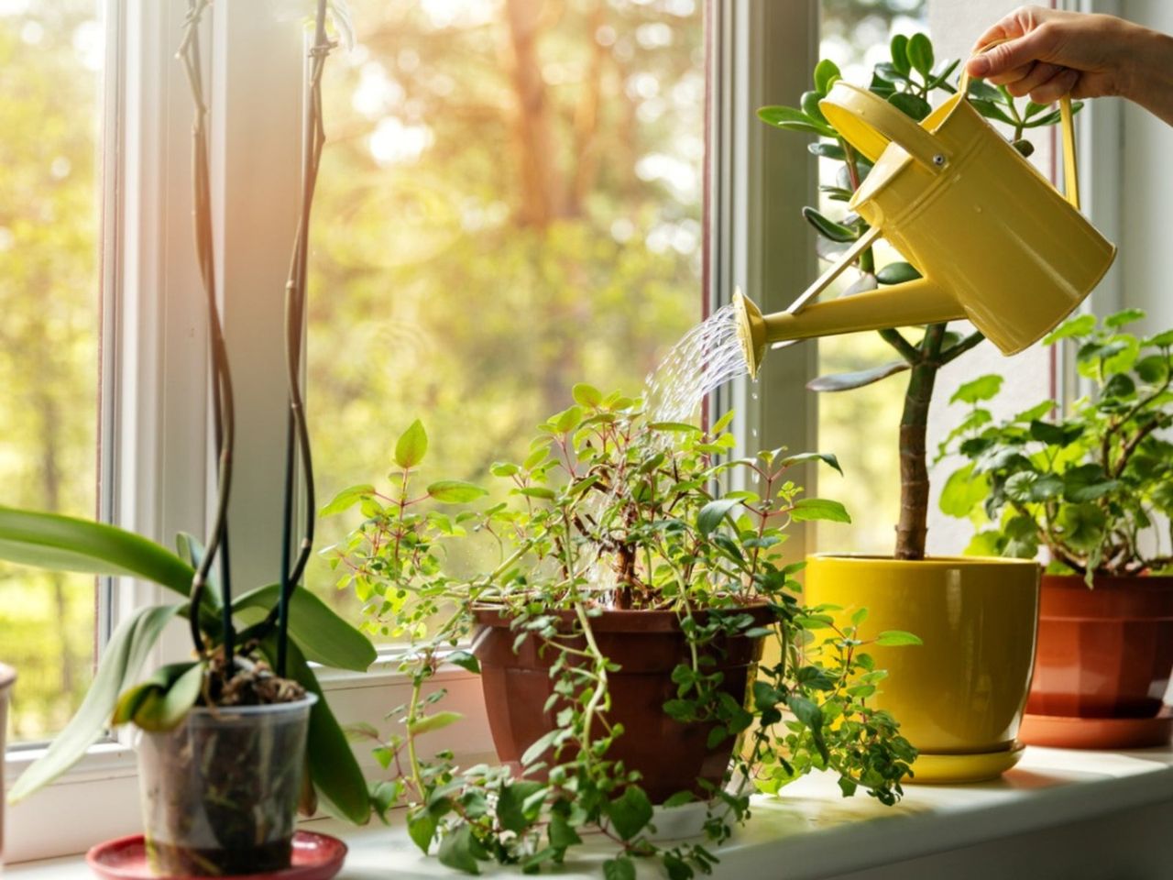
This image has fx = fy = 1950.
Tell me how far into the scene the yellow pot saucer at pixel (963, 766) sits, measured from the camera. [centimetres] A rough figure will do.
148

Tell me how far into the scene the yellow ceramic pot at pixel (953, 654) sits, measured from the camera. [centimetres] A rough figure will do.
146

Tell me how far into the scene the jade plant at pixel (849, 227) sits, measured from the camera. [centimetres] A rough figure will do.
151

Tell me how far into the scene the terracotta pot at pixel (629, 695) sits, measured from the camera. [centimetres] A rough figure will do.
127

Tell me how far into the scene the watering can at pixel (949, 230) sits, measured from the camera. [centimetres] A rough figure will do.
130

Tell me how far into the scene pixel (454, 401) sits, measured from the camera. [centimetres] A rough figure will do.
151

